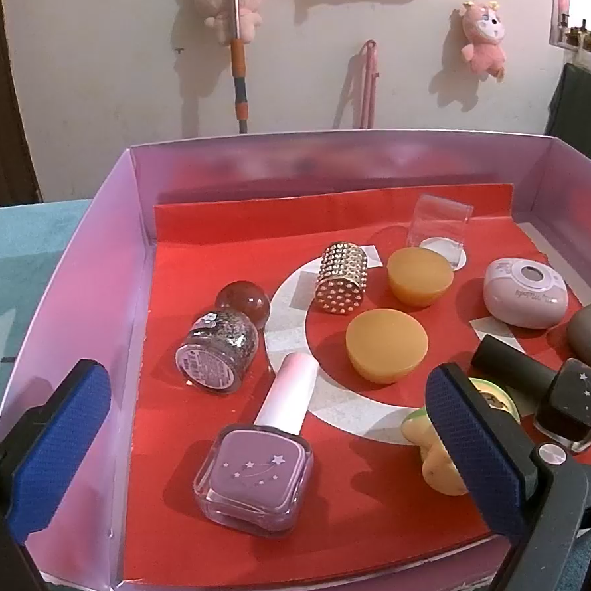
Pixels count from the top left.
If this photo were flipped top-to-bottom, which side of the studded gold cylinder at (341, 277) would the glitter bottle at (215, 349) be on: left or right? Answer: left
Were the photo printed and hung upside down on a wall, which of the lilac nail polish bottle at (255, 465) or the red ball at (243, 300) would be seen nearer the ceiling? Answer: the lilac nail polish bottle
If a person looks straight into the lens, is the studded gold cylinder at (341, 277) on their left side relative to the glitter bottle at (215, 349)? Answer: yes
